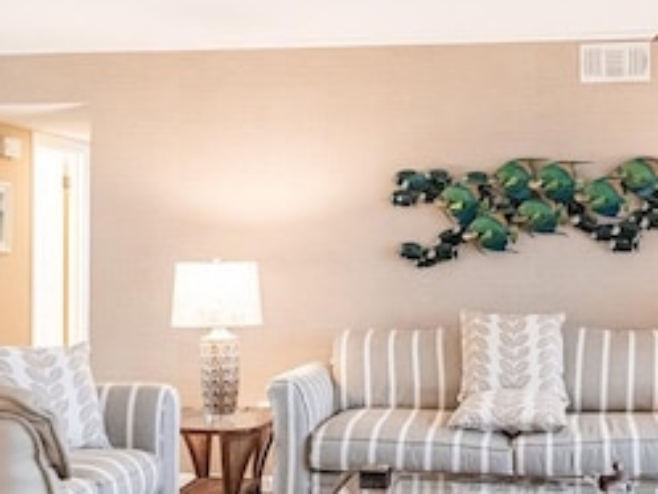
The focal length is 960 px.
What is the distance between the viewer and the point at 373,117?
5178 millimetres

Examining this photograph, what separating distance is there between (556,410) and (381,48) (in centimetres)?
219

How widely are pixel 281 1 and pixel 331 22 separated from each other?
1.42ft

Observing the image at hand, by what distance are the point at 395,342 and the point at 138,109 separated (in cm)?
196

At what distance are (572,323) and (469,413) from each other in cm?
105

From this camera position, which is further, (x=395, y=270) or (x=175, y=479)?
(x=395, y=270)

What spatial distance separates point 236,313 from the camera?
4.71 meters

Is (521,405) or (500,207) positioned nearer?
(521,405)

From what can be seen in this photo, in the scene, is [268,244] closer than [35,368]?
No

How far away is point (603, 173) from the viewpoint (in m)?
4.92

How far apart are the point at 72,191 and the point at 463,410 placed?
14.7ft

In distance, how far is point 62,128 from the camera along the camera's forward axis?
6.67 meters

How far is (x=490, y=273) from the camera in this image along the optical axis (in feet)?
16.5

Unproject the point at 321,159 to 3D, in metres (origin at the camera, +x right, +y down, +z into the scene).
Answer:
(-0.03, -0.47, 5.22)

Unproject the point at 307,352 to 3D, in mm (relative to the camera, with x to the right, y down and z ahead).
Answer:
(-104, 572, 5215)

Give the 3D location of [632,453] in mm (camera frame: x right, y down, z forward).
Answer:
(1241, 840, 3816)

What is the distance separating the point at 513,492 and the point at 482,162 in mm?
2189

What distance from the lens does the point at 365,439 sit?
407 cm

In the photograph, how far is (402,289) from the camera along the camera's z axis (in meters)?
5.10

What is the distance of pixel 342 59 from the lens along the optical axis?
17.1 feet

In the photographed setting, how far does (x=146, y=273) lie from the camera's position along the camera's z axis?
5.42m
